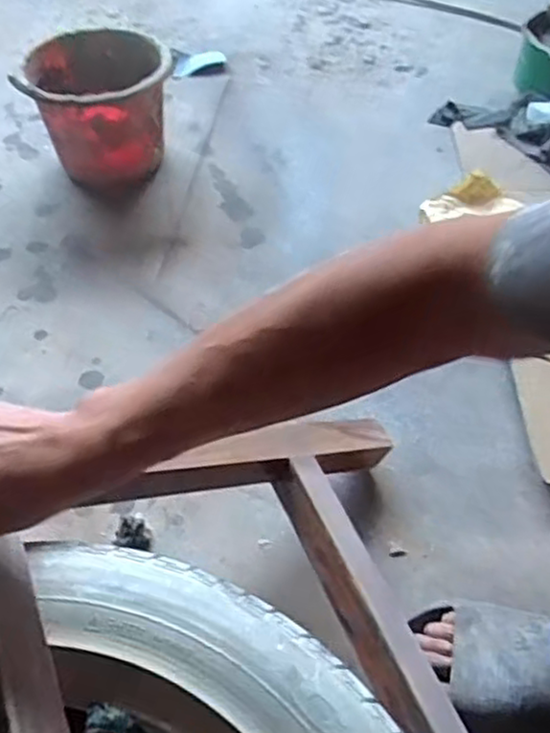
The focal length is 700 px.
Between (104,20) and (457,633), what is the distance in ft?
4.33

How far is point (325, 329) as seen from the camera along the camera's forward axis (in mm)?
360

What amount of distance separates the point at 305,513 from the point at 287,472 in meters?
0.04

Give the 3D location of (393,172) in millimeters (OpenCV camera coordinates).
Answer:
(190, -310, 1097)

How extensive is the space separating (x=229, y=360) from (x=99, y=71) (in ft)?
2.78

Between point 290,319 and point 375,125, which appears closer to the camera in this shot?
point 290,319

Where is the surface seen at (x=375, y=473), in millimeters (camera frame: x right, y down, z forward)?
(110, 115, 775)

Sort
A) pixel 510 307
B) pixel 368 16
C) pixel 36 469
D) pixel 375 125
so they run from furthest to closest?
pixel 368 16, pixel 375 125, pixel 36 469, pixel 510 307

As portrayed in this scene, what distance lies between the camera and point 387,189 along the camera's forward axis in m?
1.07

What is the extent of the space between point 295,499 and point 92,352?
35.3 cm

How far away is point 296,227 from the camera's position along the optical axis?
3.275 ft

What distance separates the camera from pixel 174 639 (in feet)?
1.57

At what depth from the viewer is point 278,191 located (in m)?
1.05

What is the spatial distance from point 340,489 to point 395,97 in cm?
80.0

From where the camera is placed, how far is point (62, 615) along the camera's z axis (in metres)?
0.49

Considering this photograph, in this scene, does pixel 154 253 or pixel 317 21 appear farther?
pixel 317 21

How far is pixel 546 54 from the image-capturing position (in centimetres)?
114.0

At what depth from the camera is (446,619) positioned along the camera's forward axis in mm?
652

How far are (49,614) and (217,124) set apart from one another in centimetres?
87.0

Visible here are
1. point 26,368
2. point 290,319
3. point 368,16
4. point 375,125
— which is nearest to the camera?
point 290,319

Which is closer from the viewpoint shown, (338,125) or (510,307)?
(510,307)

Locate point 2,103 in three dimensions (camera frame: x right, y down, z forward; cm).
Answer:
(-47.3, -45.6, 120.5)

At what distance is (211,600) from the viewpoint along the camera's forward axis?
0.49m
